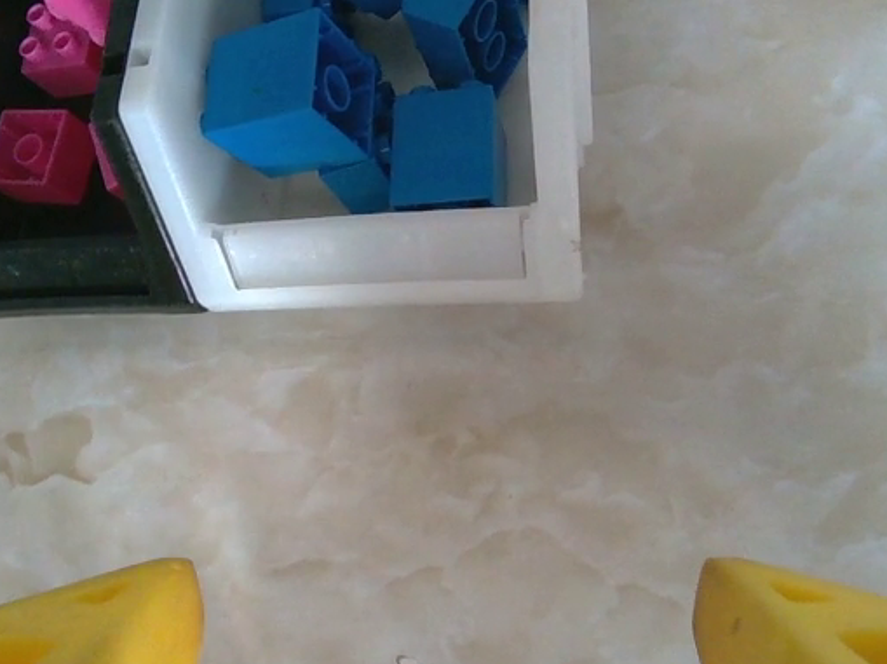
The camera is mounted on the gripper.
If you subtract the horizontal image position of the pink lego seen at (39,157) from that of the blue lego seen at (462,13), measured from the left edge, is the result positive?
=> yes
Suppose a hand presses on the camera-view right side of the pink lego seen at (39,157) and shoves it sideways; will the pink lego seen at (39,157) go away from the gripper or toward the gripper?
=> away from the gripper
